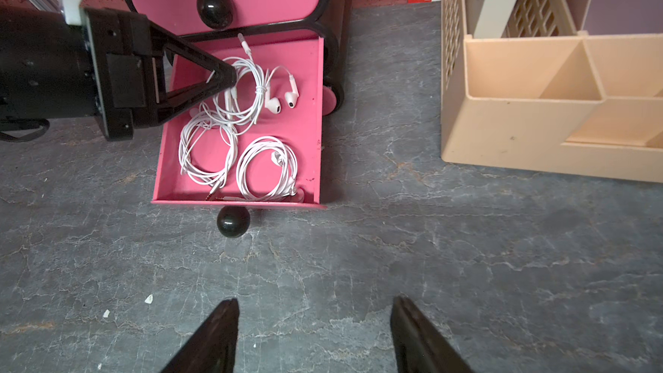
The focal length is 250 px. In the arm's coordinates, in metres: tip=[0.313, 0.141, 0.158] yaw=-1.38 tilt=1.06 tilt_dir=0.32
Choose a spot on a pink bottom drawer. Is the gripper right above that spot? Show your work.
Pink bottom drawer: pixel (294, 125)
Going straight down, the gripper lands at: (349, 334)
Error right in the picture ≈ -0.040 m
Error up in the picture ≈ 0.174 m
Picture right, in the arm's axes = (cos(yaw), sin(yaw)) = (cos(-1.38), sin(-1.38)) = (0.190, -0.982)
Picture up, in the arm's axes = (-sin(yaw), cos(yaw)) = (0.982, 0.190)
Move = error right · picture right + error up · picture up = -0.040 · (0.190, -0.982) + 0.174 · (0.982, 0.190) = (0.163, 0.072) m
Target = tip + move = (0.313, 0.141) + (0.163, 0.072) = (0.476, 0.213) m
Distance to move = √(0.163² + 0.072²) = 0.178 m
Lined up (within 0.02 m)? 0.178 ≥ 0.02, so no
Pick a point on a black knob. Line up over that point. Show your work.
Black knob: pixel (214, 2)
Going straight down, the gripper lands at: (349, 334)
Error right in the picture ≈ -0.080 m
Error up in the picture ≈ 0.211 m
Picture right, in the arm's axes = (cos(yaw), sin(yaw)) = (cos(-1.38), sin(-1.38)) = (0.190, -0.982)
Picture up, in the arm's axes = (-sin(yaw), cos(yaw)) = (0.982, 0.190)
Move = error right · picture right + error up · picture up = -0.080 · (0.190, -0.982) + 0.211 · (0.982, 0.190) = (0.192, 0.119) m
Target = tip + move = (0.313, 0.141) + (0.192, 0.119) = (0.505, 0.260) m
Distance to move = √(0.192² + 0.119²) = 0.226 m
Lined up before moving (within 0.02 m)? 0.226 ≥ 0.02, so no
